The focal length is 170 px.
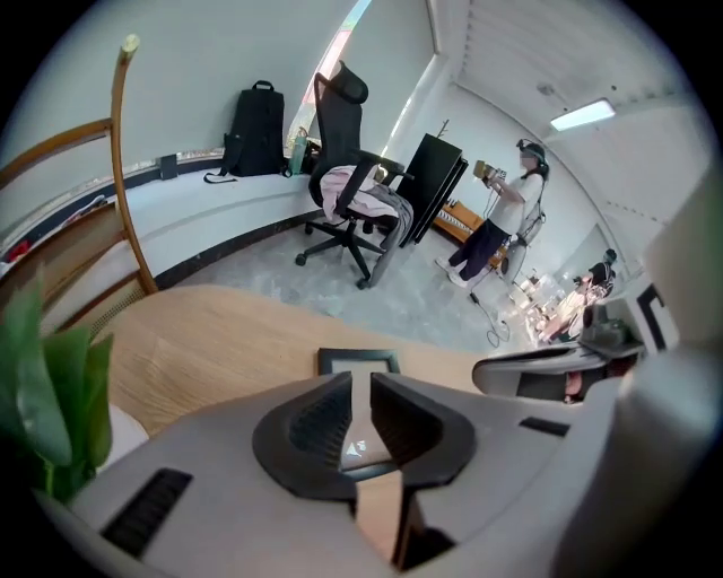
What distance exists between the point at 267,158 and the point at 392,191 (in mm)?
767

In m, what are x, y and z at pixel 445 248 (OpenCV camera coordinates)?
(1.357, -0.657, 2.556)

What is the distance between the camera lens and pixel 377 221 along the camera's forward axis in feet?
2.54

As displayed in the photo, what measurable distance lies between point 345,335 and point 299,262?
0.84 meters

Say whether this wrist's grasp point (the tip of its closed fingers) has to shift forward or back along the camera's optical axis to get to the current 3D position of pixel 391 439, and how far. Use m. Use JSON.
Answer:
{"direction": "back", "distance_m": 0.038}

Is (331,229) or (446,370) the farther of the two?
(331,229)

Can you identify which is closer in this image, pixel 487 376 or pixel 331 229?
pixel 487 376

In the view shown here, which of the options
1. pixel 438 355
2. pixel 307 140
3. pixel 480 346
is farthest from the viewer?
pixel 480 346

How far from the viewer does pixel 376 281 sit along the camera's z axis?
3.575 feet

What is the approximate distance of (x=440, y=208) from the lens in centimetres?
168.0

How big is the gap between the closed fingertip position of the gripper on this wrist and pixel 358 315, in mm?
812

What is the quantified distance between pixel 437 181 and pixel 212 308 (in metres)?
1.76

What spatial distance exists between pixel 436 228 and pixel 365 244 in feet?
8.44

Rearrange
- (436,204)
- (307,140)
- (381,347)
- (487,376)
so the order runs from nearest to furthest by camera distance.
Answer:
(487,376), (381,347), (307,140), (436,204)

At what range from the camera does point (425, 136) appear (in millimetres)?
1179

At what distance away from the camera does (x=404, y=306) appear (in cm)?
113.8

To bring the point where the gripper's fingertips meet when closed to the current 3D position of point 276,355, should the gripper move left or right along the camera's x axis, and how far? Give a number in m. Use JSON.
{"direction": "left", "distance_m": 0.114}

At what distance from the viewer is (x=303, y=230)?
1.28 meters

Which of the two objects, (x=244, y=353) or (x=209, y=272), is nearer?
(x=244, y=353)

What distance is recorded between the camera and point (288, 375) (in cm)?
18.2

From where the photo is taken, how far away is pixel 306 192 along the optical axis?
1.11 metres

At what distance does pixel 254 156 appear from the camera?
0.65 metres

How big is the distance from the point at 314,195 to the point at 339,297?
60.5 centimetres

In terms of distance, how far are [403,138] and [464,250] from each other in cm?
200.7

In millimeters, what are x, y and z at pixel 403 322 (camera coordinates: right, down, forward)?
(260, 202, 1022)

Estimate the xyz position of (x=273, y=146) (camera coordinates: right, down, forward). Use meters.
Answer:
(-0.482, -0.792, 0.715)

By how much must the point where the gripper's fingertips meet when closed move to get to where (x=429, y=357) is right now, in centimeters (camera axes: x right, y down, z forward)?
(11.5, 7.0, 17.5)
